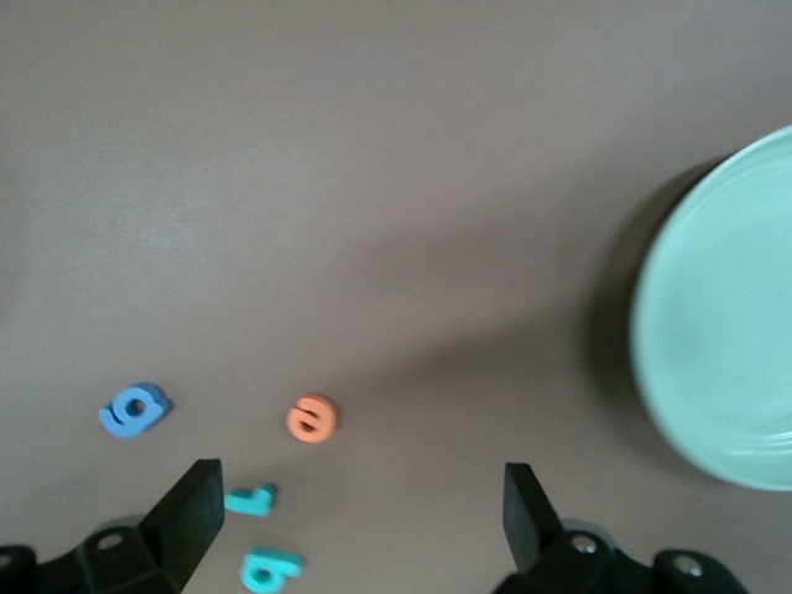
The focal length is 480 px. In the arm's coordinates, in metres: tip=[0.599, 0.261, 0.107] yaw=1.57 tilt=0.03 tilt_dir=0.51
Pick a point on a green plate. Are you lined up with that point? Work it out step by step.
Green plate: pixel (710, 316)
Going straight down, the gripper lands at: (375, 376)
Error right in the picture ≈ 0.188 m
Error up in the picture ≈ 0.034 m
Picture right, in the arm's axes = (cos(yaw), sin(yaw)) = (cos(1.57), sin(1.57)) = (0.001, 1.000)
Picture up, in the arm's axes = (-sin(yaw), cos(yaw)) = (-1.000, 0.001)
Move = error right × picture right + error up × picture up = 0.188 × (0.001, 1.000) + 0.034 × (-1.000, 0.001) = (-0.034, 0.188) m
New position = tip + move = (0.599, 0.261) + (-0.034, 0.188) = (0.565, 0.449) m
Length of the move = √((-0.034)² + 0.188²) = 0.191 m
Lined up (within 0.02 m)? 0.191 ≥ 0.02, so no
